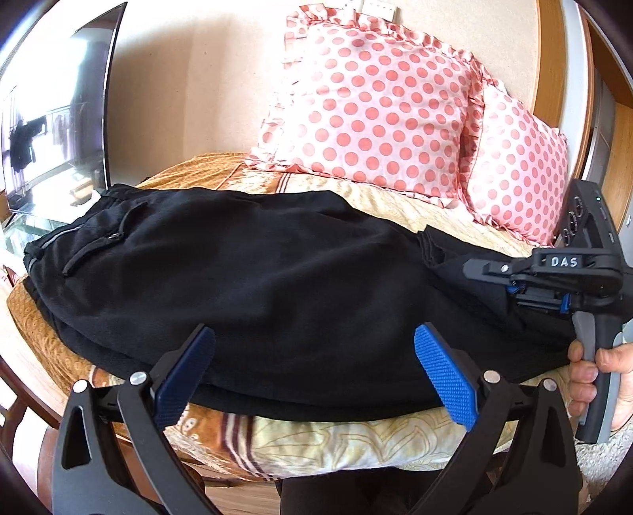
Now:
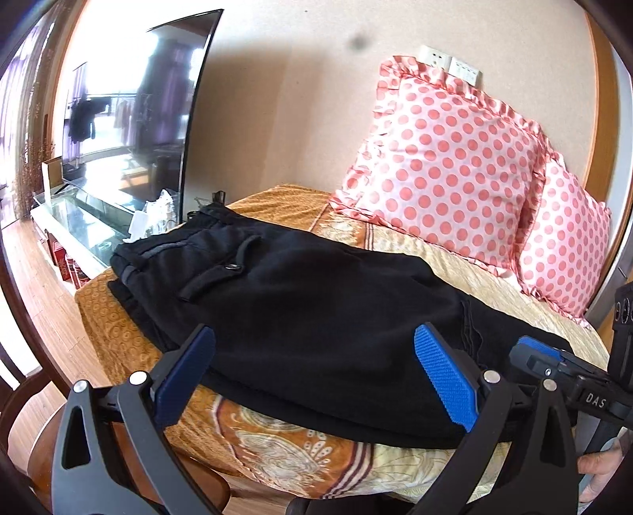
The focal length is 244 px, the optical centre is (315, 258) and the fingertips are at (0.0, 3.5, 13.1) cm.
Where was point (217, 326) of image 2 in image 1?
[90, 294]
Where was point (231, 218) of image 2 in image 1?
[129, 194]
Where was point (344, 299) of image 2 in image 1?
[228, 245]
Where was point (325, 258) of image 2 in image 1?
[209, 207]
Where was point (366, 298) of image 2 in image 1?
[256, 240]
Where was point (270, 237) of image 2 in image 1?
[158, 201]
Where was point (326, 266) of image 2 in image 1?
[210, 215]
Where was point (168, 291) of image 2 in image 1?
[55, 271]
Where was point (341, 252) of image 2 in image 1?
[233, 199]
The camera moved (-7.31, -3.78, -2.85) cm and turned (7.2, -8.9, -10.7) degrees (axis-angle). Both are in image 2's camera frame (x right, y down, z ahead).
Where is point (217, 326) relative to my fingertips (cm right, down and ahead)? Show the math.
Match in image 1: (90, 294)
Lens distortion: too large to triangulate
Estimated depth ≈ 16.3 cm
Right of the camera ≈ -7.2 cm
Down from the camera ≈ 5.0 cm
Offset = (right, down, depth) − fingertips = (-7.2, 5.0, 16.3) − (0.0, 3.5, 13.1) = (-7.2, 1.5, 3.2) cm
If I closed now, would that point be between the fingertips? no
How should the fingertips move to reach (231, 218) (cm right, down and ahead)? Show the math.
Match in image 1: (129, 194)
Lens distortion: too large to triangulate
Estimated depth ≈ 31.7 cm
Right of the camera ≈ -11.6 cm
Down from the camera ≈ -5.5 cm
Offset = (right, down, depth) − fingertips = (-11.6, -5.5, 31.7) − (0.0, 3.5, 13.1) = (-11.6, -9.0, 18.6) cm
If I closed now, would that point be between the fingertips? no
